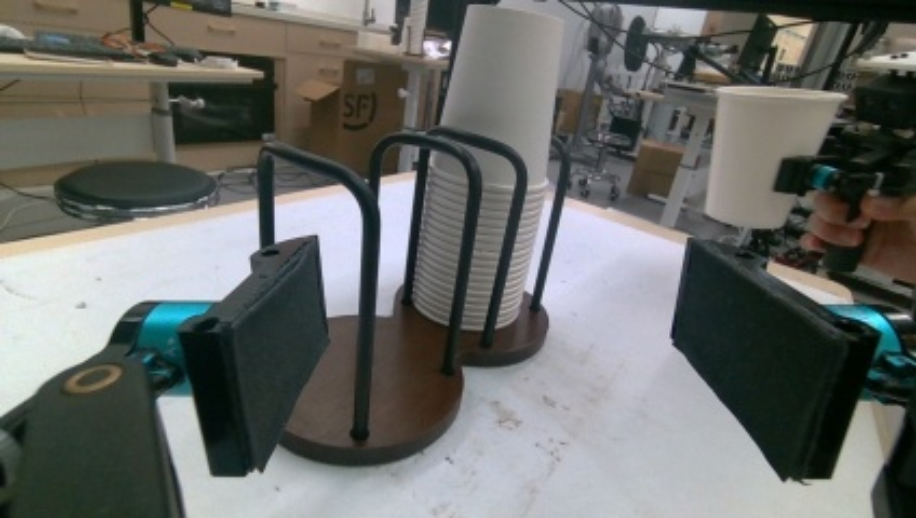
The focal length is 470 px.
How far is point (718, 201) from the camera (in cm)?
35.0
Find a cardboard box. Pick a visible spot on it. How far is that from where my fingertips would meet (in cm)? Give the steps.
Where the fingertips would meet: pixel (500, 284), depth ≈ 11.2 cm
Cardboard box: pixel (659, 156), depth ≈ 367.1 cm
Ahead = object depth - fingertip depth = 367.1 - 11.2 = 355.9 cm
Right of the fingertips ≈ 159.6 cm
Down from the fingertips ≈ -79.8 cm
Distance = √(ahead² + right² + down²) = √(355.9² + 159.6² + (-79.8)²) = 398.1 cm
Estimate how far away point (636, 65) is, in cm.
396.9
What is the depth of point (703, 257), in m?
0.09
